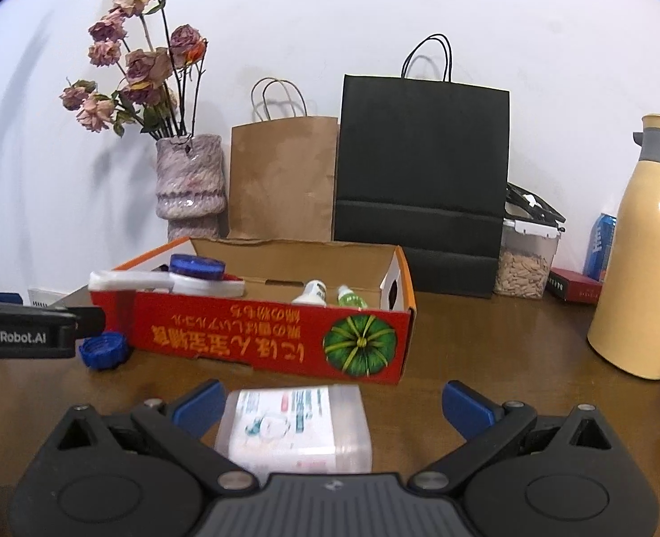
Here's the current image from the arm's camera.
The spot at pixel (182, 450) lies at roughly 60 millimeters from the camera.
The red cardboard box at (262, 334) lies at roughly 267 millimeters from the camera.
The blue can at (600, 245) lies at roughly 476 millimeters from the camera.
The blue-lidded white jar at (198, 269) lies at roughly 335 millimeters from the camera.
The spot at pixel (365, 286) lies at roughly 478 millimeters from the camera.
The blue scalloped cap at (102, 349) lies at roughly 264 millimeters from the camera.
